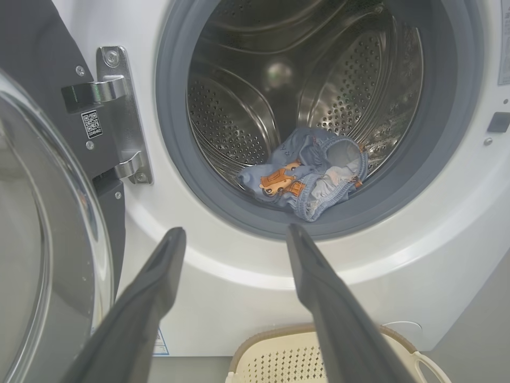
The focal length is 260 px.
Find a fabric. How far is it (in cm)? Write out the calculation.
Position in the image: (315, 169)
Edges: (270, 203), (352, 140)
Size in the image = √((352 - 270)² + (203 - 140)²) = 103 px
Physical size ≈ 14.8 cm
Depth = focal length · physical size / size in the image = 260 · 14.8 / 103 = 37.4 cm
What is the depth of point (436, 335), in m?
0.468
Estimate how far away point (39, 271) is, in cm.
18.2
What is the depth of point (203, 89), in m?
0.598
